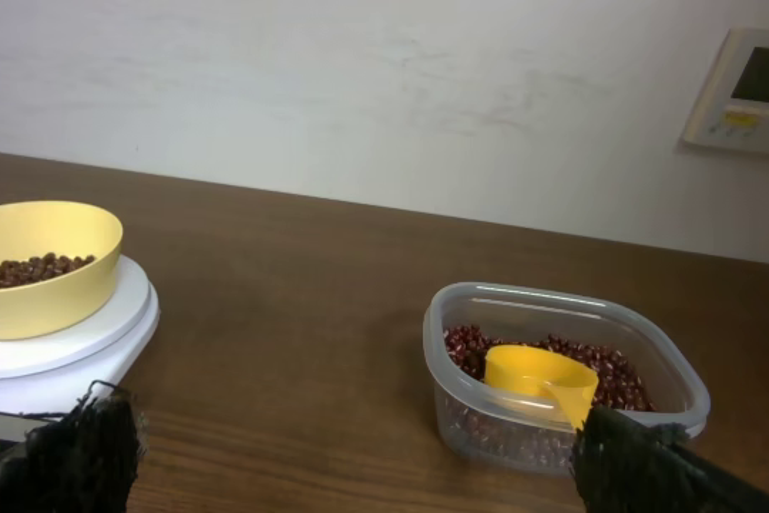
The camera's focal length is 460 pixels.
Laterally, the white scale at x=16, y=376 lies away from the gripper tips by 207 mm left.
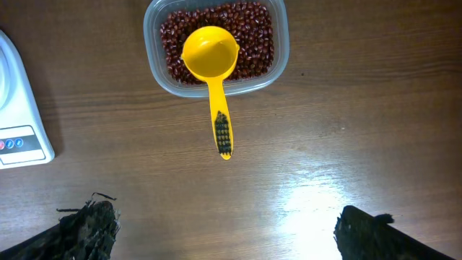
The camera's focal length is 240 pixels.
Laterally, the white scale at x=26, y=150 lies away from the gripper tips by 303 mm left.
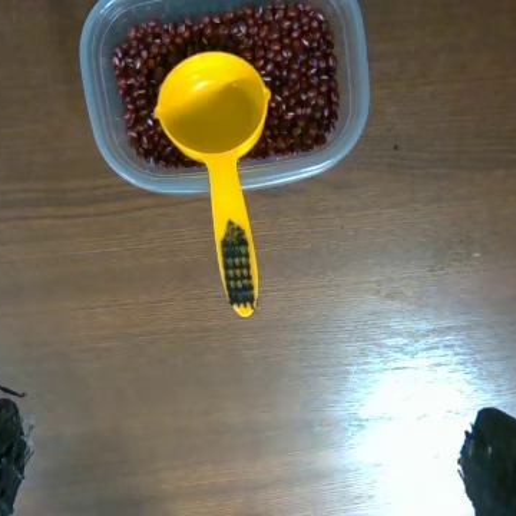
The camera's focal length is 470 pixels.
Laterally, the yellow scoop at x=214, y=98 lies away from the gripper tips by 23 mm left.
